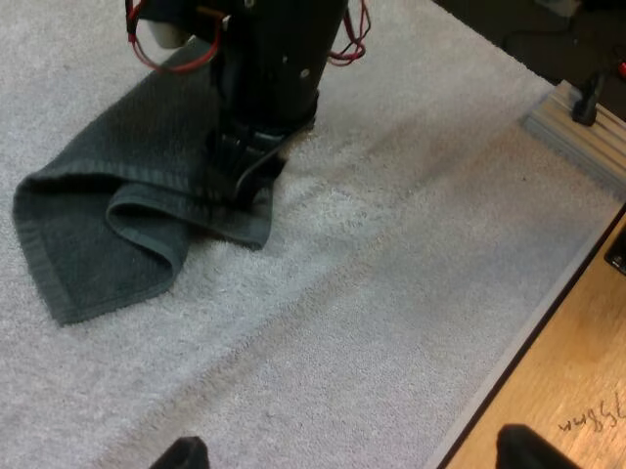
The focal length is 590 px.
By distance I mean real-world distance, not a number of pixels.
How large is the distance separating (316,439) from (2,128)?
30.2 centimetres

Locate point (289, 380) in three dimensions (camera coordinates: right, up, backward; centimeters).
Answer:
(-2.3, -8.5, -37.4)

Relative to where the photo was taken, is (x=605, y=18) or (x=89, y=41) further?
(x=605, y=18)

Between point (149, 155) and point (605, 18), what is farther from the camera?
point (605, 18)

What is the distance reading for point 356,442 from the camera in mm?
363

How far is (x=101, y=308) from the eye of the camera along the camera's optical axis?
1.207 feet

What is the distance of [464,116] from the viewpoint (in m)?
0.551

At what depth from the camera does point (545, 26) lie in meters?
1.105

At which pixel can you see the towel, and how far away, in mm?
[109, 225], 400 mm

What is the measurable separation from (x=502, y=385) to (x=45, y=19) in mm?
451

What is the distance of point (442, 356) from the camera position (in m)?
0.411

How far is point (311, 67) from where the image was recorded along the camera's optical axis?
1.134 ft

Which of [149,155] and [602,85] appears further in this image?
[602,85]

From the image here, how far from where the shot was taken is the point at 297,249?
0.428 meters

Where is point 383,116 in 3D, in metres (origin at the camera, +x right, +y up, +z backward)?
(0.051, 0.113, -0.524)

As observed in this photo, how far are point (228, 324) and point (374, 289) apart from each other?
10.8cm

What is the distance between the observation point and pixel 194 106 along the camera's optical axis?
0.449 m

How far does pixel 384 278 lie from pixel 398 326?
38 millimetres
